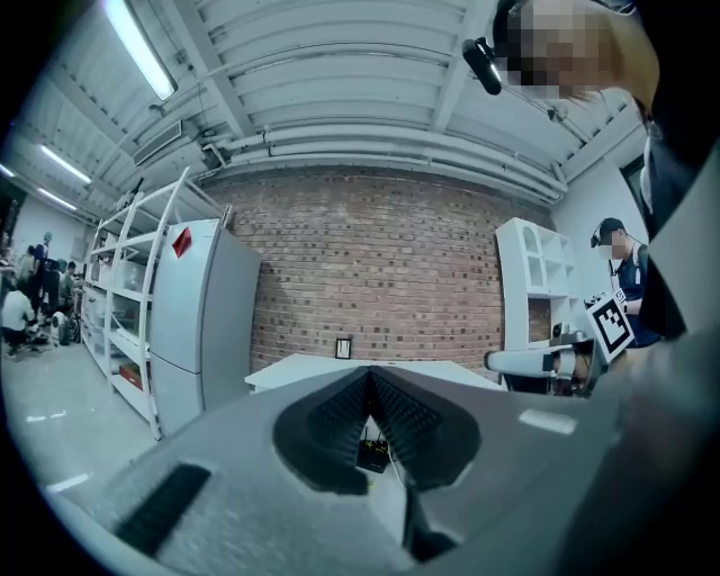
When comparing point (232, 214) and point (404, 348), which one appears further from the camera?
point (232, 214)

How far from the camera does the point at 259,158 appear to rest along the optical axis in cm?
127.8

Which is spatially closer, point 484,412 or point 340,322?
point 484,412

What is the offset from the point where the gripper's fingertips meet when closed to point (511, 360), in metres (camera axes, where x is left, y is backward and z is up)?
(-0.166, -0.044, -0.034)

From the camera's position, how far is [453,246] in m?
1.377

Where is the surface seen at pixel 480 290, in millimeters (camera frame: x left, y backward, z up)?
(-1024, -1316, -40)

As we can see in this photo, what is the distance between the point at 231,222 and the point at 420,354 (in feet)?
6.967

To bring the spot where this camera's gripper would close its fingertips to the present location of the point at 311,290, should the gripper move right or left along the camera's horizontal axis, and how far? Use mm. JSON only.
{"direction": "left", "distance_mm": 418}

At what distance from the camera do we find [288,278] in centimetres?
131.0

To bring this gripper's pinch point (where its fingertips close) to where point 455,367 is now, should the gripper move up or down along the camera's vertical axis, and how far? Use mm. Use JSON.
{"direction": "down", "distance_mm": 493}

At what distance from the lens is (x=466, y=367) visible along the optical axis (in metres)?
1.203

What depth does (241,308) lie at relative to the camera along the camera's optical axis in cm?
104.4

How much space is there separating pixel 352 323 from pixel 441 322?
701 millimetres

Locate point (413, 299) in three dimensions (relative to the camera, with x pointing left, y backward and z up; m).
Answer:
(-0.389, -1.295, -0.106)

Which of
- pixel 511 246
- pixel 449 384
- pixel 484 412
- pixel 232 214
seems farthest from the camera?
pixel 232 214

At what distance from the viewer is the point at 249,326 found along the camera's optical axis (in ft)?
3.731

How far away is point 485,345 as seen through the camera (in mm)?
1235

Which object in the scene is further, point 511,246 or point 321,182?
point 321,182

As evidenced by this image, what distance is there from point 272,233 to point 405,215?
118.9 cm

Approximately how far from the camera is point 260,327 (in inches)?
48.79

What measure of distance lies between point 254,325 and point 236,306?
1.022 feet

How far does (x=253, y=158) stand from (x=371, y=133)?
1158 millimetres

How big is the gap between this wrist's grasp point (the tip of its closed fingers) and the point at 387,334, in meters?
1.193

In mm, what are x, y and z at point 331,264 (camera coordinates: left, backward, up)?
(256, -1331, 170)

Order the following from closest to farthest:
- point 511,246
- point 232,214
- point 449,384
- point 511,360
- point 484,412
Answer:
point 484,412, point 449,384, point 511,360, point 511,246, point 232,214

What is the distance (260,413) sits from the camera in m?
0.054

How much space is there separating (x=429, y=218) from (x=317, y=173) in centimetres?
117.0
